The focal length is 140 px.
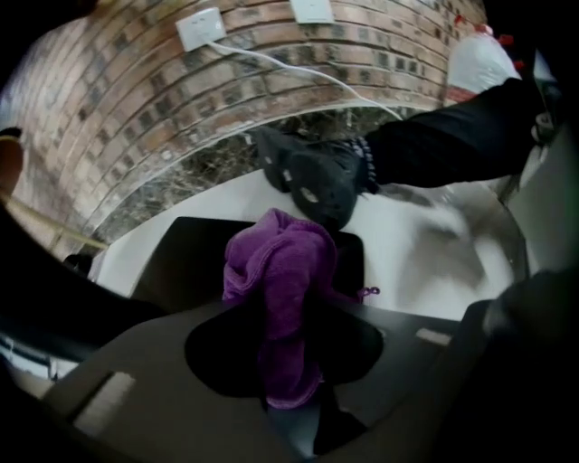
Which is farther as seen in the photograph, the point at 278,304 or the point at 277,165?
the point at 277,165

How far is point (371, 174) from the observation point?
0.596 feet

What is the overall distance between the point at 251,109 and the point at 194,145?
0.581 ft

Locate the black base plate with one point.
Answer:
(181, 263)

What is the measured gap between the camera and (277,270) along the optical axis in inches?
3.50

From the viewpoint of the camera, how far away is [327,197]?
0.156 meters

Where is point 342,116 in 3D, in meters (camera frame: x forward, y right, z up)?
(0.300, 0.157, 0.315)

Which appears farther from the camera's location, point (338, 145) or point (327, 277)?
point (338, 145)

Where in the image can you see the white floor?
(425, 263)

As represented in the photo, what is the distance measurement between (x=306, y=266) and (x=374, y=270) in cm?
12.4

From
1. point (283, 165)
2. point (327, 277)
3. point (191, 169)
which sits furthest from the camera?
point (191, 169)

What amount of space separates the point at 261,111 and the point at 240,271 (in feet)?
1.238

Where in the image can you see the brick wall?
[137,108]

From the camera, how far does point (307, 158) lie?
16.0cm

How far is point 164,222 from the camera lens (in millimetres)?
353

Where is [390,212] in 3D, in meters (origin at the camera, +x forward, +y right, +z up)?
(0.203, 0.182, 0.028)

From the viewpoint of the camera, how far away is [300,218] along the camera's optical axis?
237mm

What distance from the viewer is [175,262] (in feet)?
0.573

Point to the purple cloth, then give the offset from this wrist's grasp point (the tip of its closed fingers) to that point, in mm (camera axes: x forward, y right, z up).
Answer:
(276,272), offset (-21, -14, 24)

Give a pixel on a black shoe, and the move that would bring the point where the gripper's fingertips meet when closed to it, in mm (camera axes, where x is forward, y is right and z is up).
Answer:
[313,171], offset (46, 25, 123)

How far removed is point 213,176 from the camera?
1.208ft
